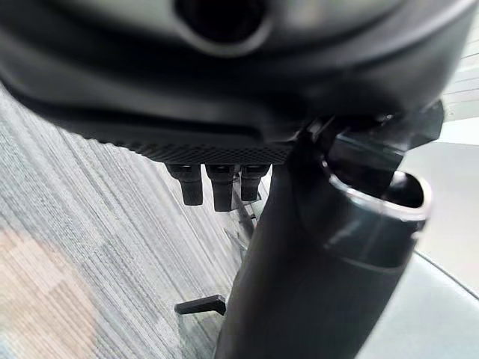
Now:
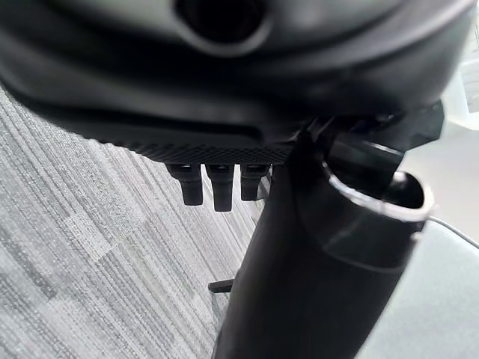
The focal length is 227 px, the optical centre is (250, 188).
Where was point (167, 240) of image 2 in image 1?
[128, 263]
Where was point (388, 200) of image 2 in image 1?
on the gripper
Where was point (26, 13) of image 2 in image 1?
on the gripper
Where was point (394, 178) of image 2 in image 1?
on the gripper
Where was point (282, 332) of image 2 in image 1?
on the gripper
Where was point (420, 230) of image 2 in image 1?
on the gripper
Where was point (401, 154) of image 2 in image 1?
on the gripper
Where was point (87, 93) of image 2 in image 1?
on the gripper
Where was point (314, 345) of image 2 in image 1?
on the gripper
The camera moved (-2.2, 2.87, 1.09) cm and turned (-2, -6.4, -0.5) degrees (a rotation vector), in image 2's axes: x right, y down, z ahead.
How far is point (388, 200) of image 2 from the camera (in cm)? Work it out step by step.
Match in image 1: it moves with the camera, so can't triangulate
Depth by eye ≈ 6.2 cm
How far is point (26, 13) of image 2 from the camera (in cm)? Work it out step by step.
Match in image 1: it moves with the camera, so can't triangulate
Depth by eye ≈ 3.7 cm
